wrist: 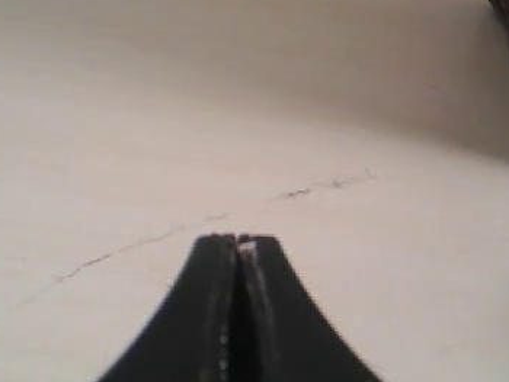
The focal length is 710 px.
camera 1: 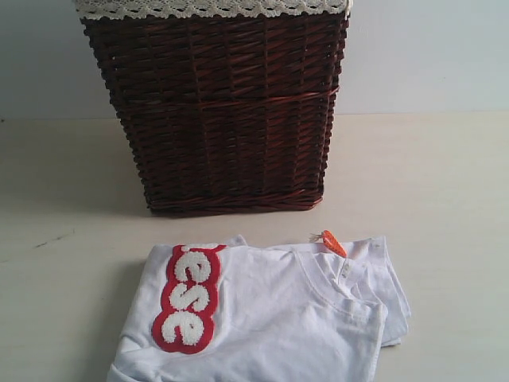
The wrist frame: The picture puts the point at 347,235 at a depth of 14.7 inches.
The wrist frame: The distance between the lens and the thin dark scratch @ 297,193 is 15.4 inches.
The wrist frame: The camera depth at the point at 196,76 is 18.2 inches.
